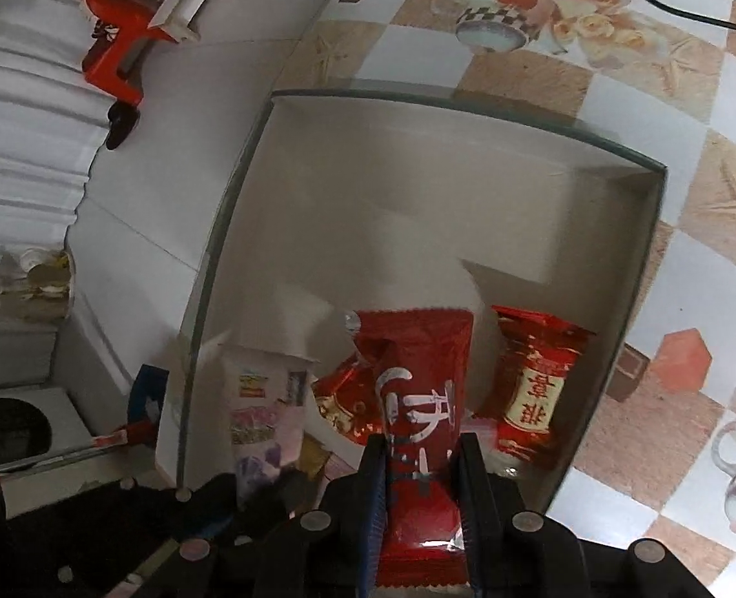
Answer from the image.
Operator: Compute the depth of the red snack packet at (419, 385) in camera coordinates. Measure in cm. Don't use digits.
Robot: Eleven centimetres.
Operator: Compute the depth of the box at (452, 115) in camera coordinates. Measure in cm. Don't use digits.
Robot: Sixteen centimetres.
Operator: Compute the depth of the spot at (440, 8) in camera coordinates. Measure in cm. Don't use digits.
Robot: Nineteen centimetres.
